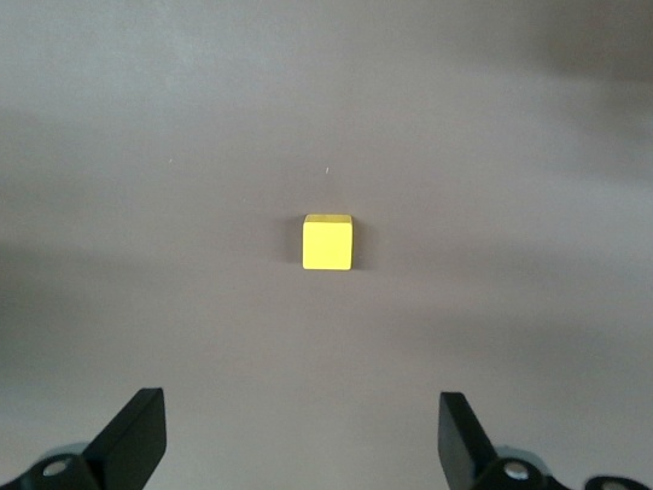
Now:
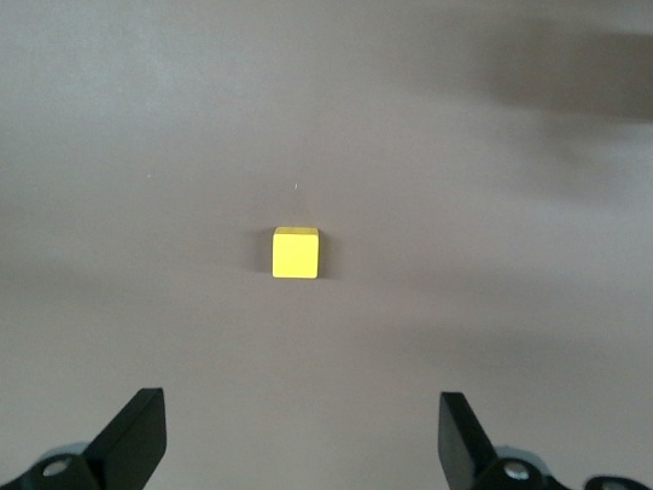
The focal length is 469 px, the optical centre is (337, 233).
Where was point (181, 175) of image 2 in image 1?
[205, 160]
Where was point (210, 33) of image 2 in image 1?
[232, 3]
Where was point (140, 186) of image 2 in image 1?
[162, 172]
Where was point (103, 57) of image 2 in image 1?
[119, 34]
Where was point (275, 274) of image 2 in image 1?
[306, 266]
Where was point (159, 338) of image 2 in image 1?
[186, 332]
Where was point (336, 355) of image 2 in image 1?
[371, 350]
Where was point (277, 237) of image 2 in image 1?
[307, 225]
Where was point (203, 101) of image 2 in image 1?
[226, 79]
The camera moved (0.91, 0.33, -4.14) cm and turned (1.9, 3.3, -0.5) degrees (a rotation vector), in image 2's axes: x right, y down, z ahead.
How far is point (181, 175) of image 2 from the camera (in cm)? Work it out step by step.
In image 1: (205, 160)
Lens distortion: small
With the camera's turn undone = (205, 160) rotated by (-1.9, -3.3, 0.5) degrees = (177, 173)
Disparity in x = 177 − 181 = -4 px, too small to triangulate
Depth by eye ≈ 54.8 cm
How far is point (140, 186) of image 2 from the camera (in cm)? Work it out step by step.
In image 1: (162, 172)
Lens distortion: small
With the camera's turn undone = (162, 172) rotated by (-1.9, -3.3, 0.5) degrees = (132, 185)
Disparity in x = 132 − 140 = -8 px, too small to triangulate
Depth by eye ≈ 55.0 cm
